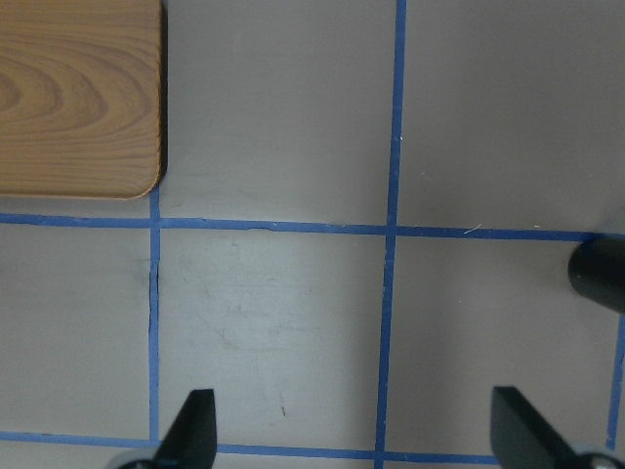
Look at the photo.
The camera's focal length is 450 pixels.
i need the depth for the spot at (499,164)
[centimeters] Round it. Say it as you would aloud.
Forty-five centimetres

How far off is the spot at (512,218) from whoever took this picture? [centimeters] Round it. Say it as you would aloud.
Forty-five centimetres

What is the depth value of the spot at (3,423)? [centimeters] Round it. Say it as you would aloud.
Forty-nine centimetres

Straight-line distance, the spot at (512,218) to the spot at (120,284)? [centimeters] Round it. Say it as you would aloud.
Forty-one centimetres

